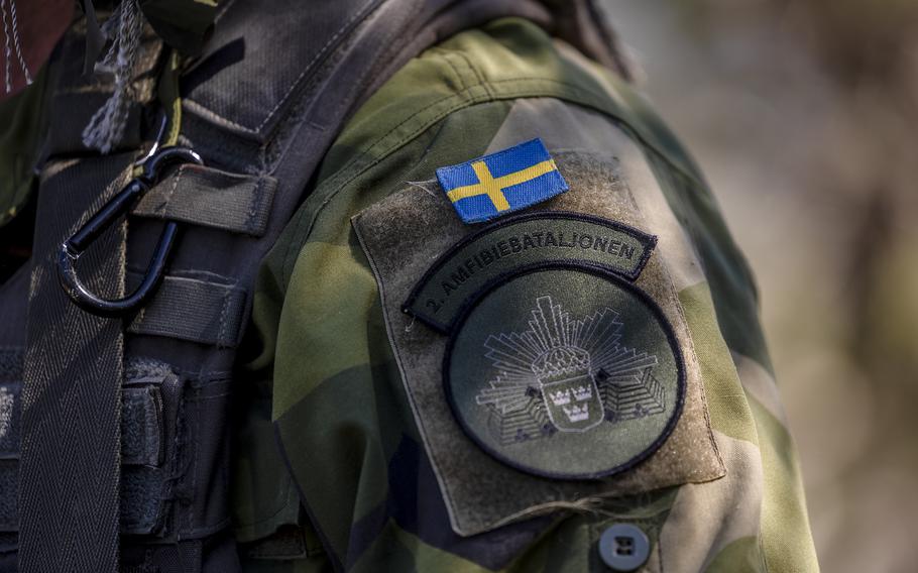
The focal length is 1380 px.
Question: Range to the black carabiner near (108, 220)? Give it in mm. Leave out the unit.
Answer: 495

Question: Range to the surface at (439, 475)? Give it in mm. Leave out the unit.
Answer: 428

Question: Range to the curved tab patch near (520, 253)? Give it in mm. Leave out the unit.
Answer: 451

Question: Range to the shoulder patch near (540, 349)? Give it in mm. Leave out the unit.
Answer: 438

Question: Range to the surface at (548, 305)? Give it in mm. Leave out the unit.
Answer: 443

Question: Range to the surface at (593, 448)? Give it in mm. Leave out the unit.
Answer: 427

